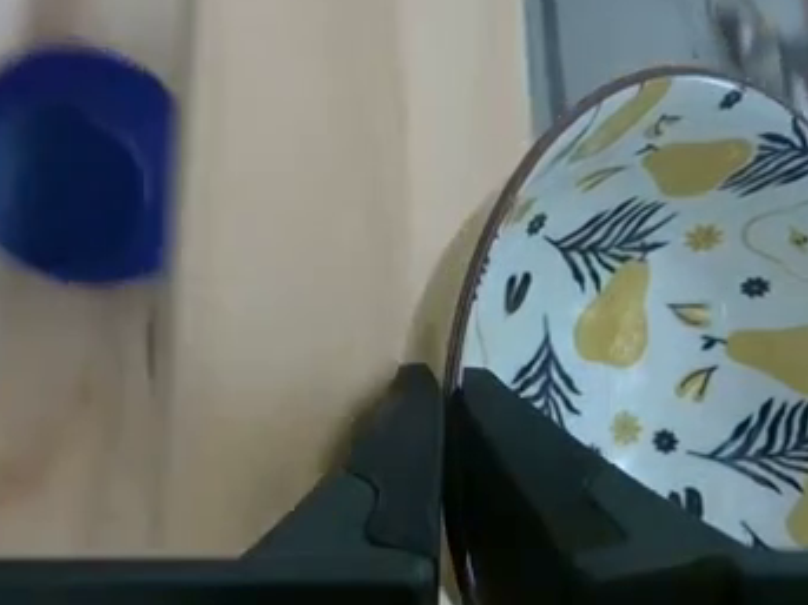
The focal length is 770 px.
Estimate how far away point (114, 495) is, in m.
0.372
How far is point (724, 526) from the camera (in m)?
0.155
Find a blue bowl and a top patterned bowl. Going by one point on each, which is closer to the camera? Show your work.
Blue bowl: pixel (64, 149), depth ~ 38.9 cm
Top patterned bowl: pixel (677, 304), depth ~ 16.6 cm
Comparison: 16.6 < 38.9
Answer: top patterned bowl
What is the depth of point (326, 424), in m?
0.277
